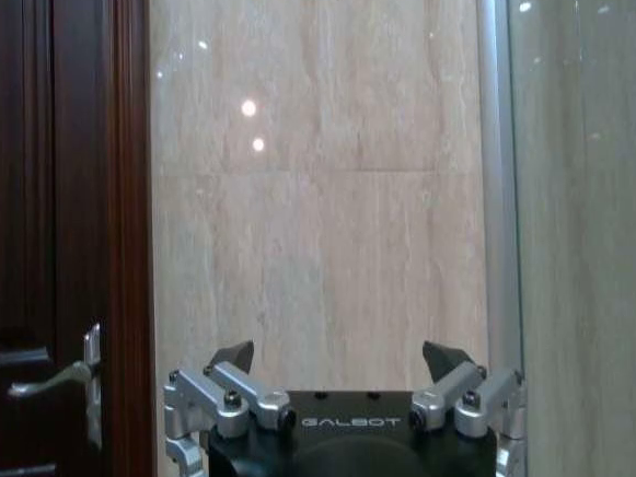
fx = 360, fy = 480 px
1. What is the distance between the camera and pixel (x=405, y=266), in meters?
~0.525 meters.
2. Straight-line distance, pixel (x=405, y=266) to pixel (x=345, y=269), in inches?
~3.6 inches.
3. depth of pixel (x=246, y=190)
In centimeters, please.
~50.8 centimeters.
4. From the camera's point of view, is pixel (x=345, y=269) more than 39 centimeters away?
Yes.
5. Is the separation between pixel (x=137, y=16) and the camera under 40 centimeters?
No.
